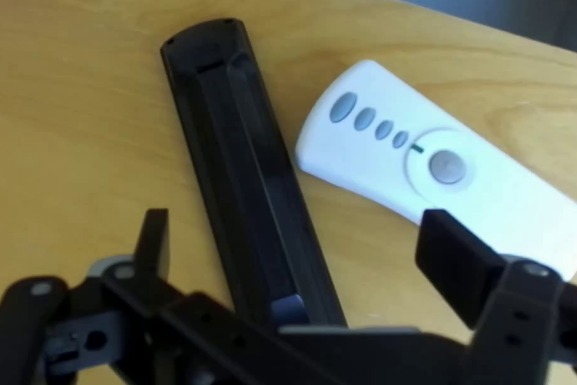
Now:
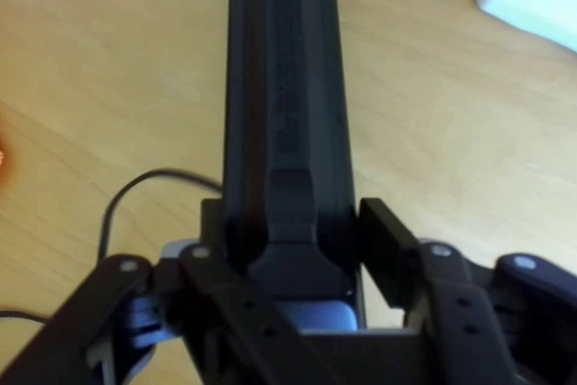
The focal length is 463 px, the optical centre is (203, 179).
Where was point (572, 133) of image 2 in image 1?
[403, 281]
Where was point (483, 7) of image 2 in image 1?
[302, 167]
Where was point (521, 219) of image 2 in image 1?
hidden
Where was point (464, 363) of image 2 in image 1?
on the gripper
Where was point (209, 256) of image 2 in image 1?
on the gripper
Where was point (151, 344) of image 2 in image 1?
on the gripper
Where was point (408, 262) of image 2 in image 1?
on the gripper
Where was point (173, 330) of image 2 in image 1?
on the gripper
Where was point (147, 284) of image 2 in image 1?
on the gripper
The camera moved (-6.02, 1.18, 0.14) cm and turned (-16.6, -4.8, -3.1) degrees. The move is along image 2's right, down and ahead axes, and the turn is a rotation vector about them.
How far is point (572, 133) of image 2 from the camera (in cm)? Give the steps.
Same point in image 1: (403, 281)
Lens distortion: small
With the camera's turn undone = (403, 281) rotated by (16.6, 4.8, 3.1) degrees = (443, 158)
Shift in x = 443 − 572 = -129 px
Pixels from centre = 443 − 203 = 240 px
Depth = (focal length × move right − pixels from centre × move ahead) / shift = (463 × (-6.02) − 240 × 0.14) / (-129) = (-2787.26 − 33.6) / (-129) = -2820.86 / (-129) = 21.9 cm
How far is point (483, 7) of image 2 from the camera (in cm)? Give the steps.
Same point in image 1: (302, 167)
Lens distortion: small
With the camera's turn undone = (302, 167) rotated by (16.6, 4.8, 3.1) degrees = (354, 33)
Shift in x = 354 − 483 = -129 px
Pixels from centre = 354 − 203 = 151 px
Depth = (focal length × move right − pixels from centre × move ahead) / shift = (463 × (-6.02) − 151 × 0.14) / (-129) = (-2787.26 − 21.14) / (-129) = -2808.4 / (-129) = 21.8 cm
